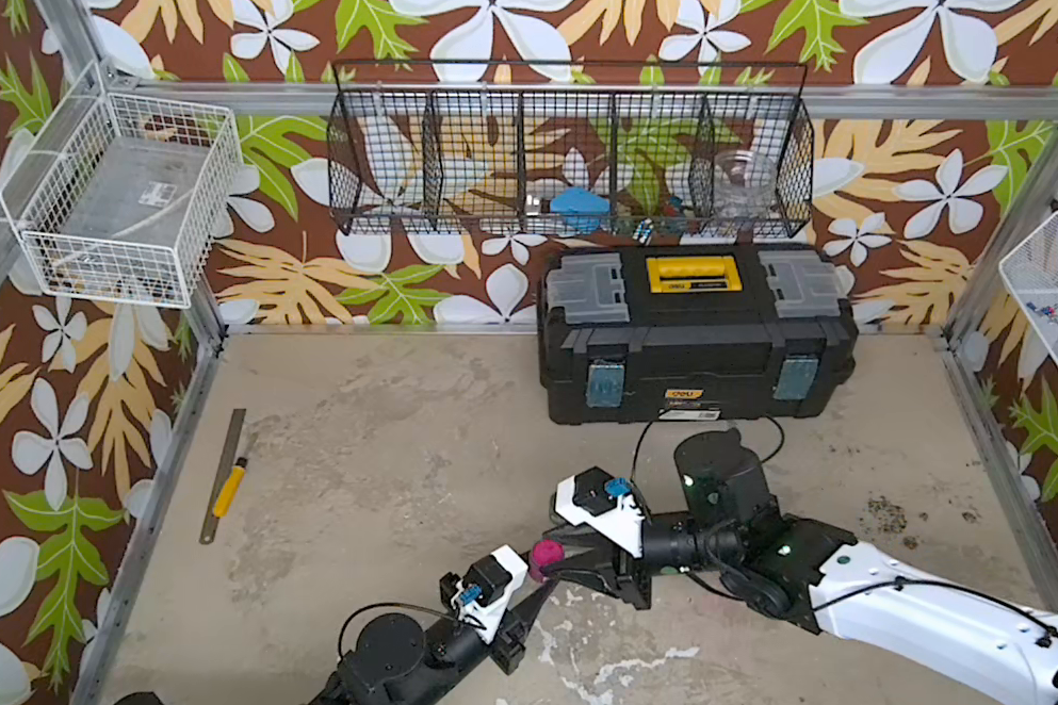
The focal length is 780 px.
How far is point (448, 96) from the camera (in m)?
0.933
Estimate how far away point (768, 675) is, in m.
0.893
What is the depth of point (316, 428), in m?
1.116
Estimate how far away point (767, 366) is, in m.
1.012
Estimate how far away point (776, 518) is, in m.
0.663
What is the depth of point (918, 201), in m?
1.089
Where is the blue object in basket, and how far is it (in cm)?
(585, 210), 95.9 cm
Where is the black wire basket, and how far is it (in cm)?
(526, 149), 98.6 cm
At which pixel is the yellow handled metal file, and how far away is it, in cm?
(234, 470), 105.5 cm
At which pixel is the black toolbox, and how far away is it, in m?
(627, 332), 0.986 m
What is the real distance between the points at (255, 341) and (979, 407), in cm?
113.5
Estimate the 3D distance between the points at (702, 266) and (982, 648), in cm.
66.8
